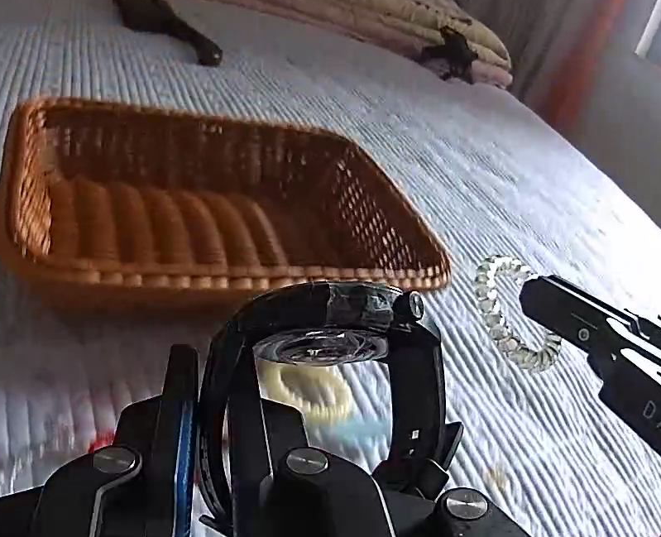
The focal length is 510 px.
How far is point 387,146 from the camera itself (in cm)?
68.4

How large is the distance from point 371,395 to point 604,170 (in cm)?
200.0

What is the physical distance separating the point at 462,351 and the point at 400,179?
26.7cm

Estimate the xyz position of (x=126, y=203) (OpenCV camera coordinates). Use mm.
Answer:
(-143, -45, 338)

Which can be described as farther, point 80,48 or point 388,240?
point 80,48

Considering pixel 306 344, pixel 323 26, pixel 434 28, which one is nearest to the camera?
pixel 306 344

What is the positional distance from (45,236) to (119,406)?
4.65 inches

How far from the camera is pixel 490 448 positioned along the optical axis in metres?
0.33

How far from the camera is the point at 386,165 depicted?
2.050 feet

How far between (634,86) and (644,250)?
4.023 feet

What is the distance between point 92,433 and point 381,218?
267 mm

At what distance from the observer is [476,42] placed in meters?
1.45

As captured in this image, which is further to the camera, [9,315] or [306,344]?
[9,315]

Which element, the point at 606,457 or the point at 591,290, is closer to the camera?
the point at 606,457

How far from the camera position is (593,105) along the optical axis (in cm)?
190.2

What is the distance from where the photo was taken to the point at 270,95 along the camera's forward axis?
0.66 m

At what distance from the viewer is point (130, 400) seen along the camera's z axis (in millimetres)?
245

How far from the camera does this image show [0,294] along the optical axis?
0.25m

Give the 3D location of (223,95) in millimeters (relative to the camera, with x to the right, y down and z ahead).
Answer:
(-128, -214, 597)

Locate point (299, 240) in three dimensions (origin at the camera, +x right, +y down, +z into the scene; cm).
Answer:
(-2.4, -2.2, 39.8)

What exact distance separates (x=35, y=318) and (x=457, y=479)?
272 mm

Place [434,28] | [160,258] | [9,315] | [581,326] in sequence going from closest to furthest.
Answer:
[581,326] → [9,315] → [160,258] → [434,28]

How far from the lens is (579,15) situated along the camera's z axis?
1.85 meters
